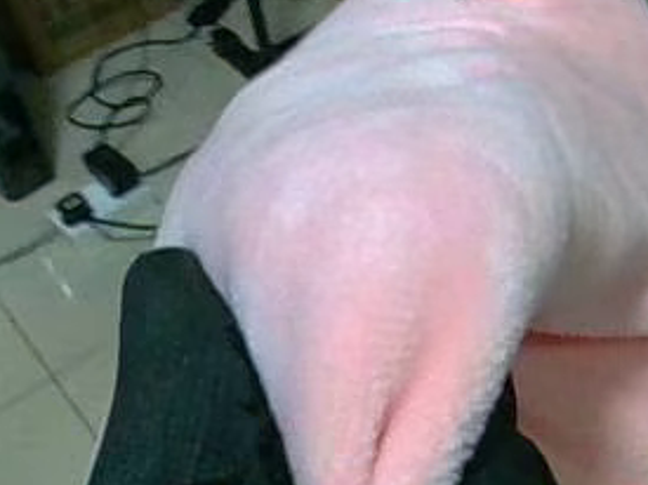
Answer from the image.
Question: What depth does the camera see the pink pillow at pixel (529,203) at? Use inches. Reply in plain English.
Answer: Roughly 2.8 inches from the viewpoint.

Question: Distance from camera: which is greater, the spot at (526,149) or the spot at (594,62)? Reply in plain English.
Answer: The spot at (594,62) is deeper.

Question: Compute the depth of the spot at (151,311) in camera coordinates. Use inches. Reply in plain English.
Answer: Close to 2.9 inches.

